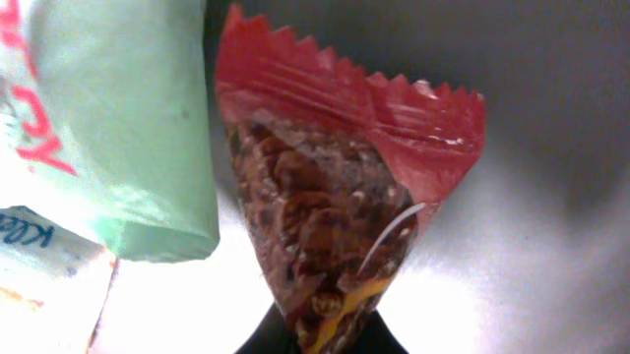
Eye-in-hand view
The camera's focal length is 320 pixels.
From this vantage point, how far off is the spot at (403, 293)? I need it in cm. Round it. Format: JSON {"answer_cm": 10}
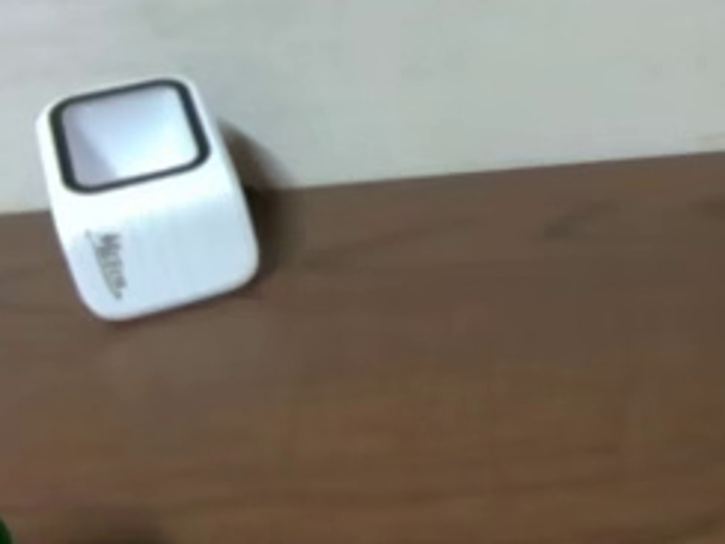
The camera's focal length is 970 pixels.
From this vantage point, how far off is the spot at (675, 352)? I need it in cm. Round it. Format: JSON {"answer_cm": 40}
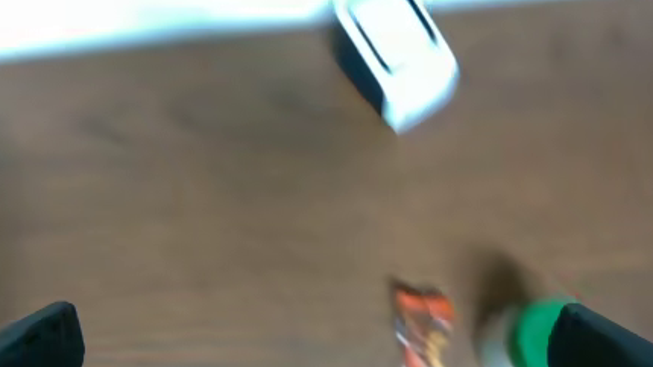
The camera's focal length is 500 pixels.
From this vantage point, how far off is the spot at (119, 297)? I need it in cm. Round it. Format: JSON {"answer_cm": 43}
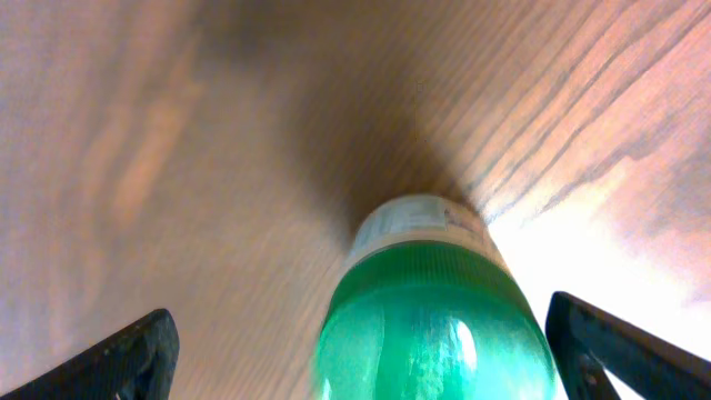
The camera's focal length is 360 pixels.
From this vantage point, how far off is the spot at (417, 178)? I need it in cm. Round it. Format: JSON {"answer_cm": 17}
